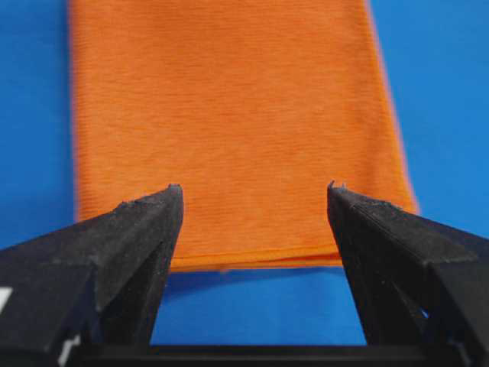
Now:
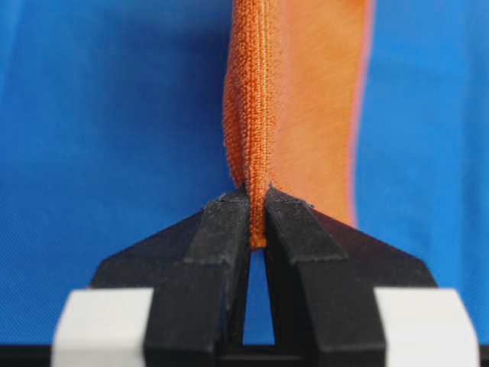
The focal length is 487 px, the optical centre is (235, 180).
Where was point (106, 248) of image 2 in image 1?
out of view
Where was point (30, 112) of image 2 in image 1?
out of view
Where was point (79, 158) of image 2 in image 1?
out of view
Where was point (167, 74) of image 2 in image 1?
out of view
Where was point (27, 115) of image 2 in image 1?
out of view
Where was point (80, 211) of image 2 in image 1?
out of view
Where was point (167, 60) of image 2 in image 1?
out of view
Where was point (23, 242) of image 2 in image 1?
out of view
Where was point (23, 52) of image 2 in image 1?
out of view
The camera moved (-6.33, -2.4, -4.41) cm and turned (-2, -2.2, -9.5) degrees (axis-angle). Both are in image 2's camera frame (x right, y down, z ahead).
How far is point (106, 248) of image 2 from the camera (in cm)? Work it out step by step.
Match in image 1: out of view, so can't triangulate
Depth by eye ≈ 26.6 cm
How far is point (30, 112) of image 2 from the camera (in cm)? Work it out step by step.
Match in image 1: out of view, so can't triangulate
Depth by eye ≈ 28.0 cm
